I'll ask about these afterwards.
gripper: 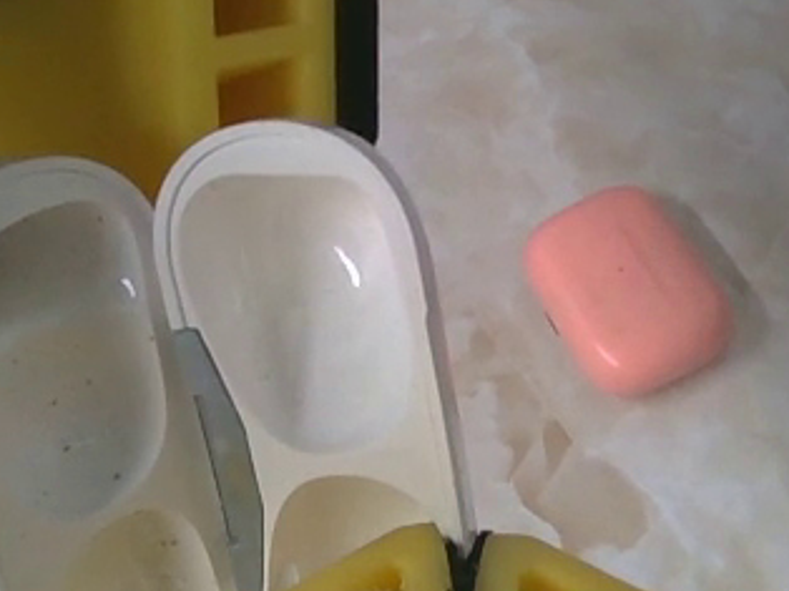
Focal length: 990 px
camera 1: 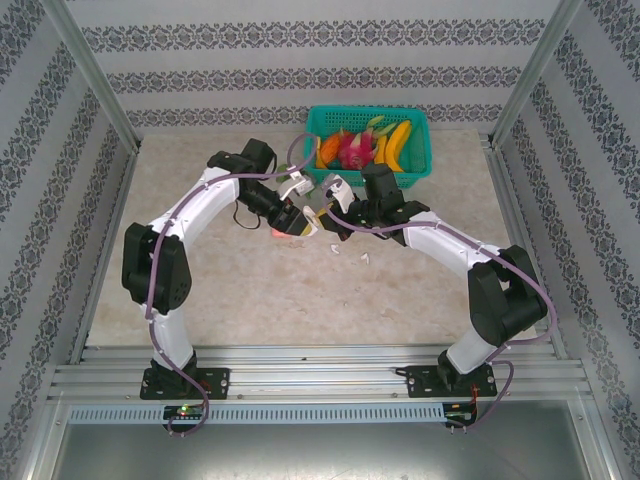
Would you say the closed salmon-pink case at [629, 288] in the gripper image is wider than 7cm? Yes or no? No.
